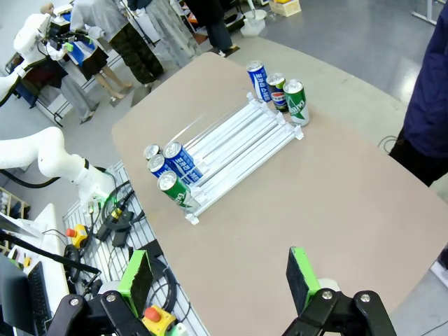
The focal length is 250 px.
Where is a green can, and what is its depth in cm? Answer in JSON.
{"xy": [295, 91], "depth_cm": 58.3}
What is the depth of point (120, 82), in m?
3.377
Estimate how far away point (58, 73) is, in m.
2.847
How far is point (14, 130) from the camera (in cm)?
353.5
